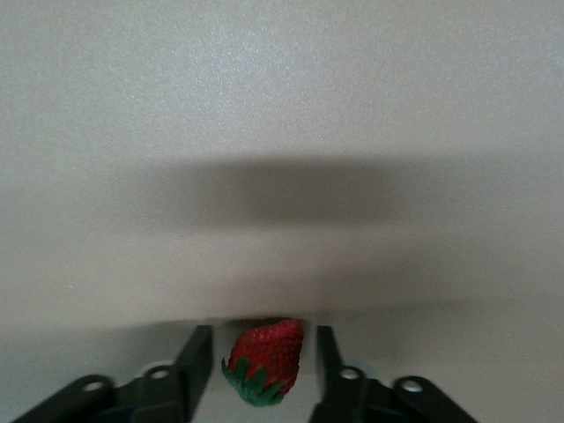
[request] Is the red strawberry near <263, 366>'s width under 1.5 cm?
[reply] No
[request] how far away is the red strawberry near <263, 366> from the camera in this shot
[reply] The depth is 13.7 cm.
